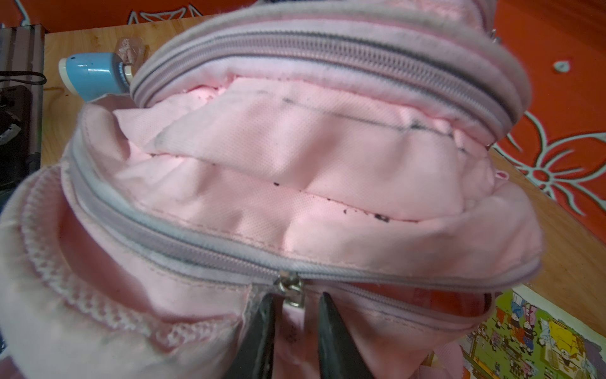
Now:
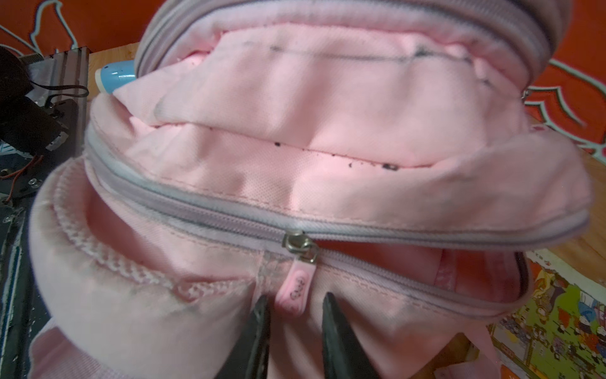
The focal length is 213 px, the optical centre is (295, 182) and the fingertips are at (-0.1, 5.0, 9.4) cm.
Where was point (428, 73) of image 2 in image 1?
[420, 143]
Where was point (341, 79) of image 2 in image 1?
[345, 136]
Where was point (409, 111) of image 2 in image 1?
[402, 172]
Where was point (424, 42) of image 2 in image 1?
[417, 116]
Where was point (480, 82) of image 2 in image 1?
[458, 150]
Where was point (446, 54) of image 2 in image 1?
[435, 129]
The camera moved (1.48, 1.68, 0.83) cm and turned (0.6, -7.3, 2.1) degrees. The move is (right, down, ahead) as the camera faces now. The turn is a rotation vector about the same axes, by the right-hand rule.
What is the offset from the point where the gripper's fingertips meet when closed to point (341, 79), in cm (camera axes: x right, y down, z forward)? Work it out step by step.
In image 1: (345, 136)
Lens distortion: small
Without the rotation = (345, 136) rotated by (-0.6, 7.3, -2.1) degrees = (373, 134)
Shift in y = 134 − 79 = 55 px
Pixels from centre = 134 − 182 = -48 px
Depth = (focal length × move down − pixels from centre × move ahead) ÷ shift = (213 × 1.68 − (-48) × 0.83) ÷ 55 = (357.84 − (-39.84)) ÷ 55 = 397.68 ÷ 55 = 7.2 cm
Right of the camera ≈ 1.6 cm
Down from the camera ≈ -3.3 cm
From the fingertips = (right, down, depth) − fingertips = (1.6, -3.3, 7.2) − (-0.1, 5.0, 9.4) = (1.7, -8.3, -2.2) cm
If I closed now, would that point be between the fingertips? no
